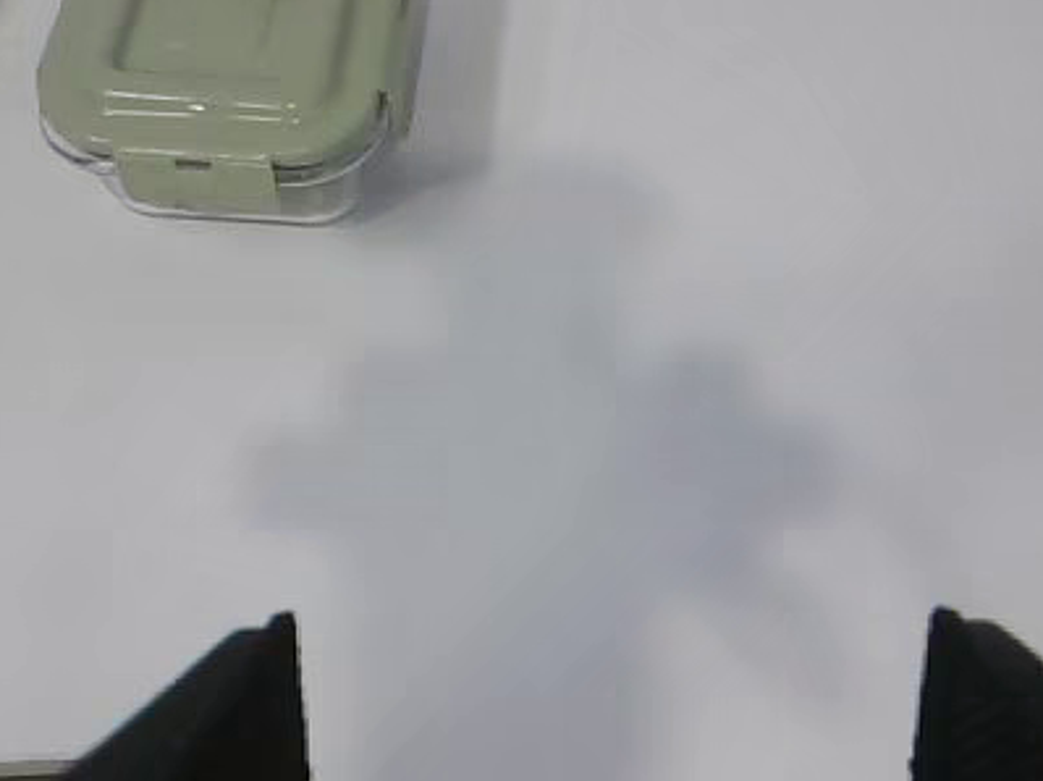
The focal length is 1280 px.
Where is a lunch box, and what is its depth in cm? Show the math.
Location: (242, 30)
Edges: (50, 27), (419, 45)
Span in pixels = √((419 − 50)² + (45 − 27)²) = 369 px
True span ≈ 10.8 cm
Distance = focal length × true span ÷ span in pixels = 1280 × 10.8 ÷ 369 = 37.5 cm
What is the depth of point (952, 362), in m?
0.410
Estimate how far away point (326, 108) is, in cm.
37.6
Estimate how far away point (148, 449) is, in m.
0.388
